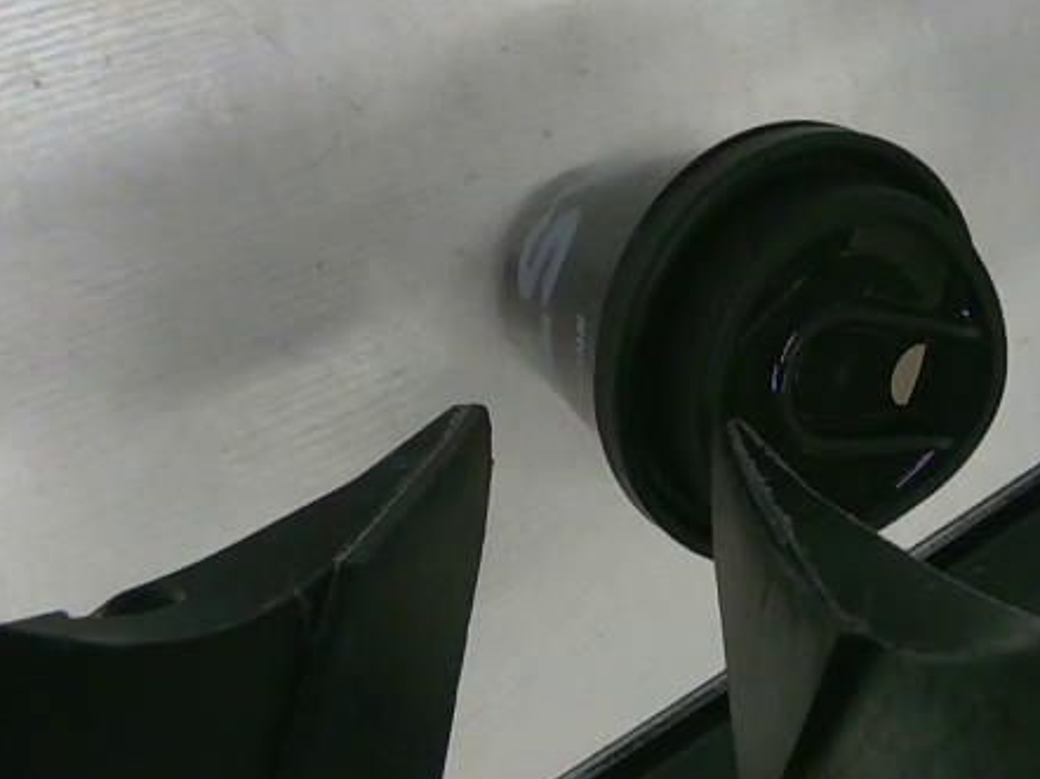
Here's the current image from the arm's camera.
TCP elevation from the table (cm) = 11.3
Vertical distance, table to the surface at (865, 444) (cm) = 11.1
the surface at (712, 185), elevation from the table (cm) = 10.2
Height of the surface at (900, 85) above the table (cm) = 0.0
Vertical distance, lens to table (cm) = 24.1
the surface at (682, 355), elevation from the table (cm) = 10.8
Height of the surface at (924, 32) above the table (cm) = 0.0
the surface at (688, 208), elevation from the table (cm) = 10.1
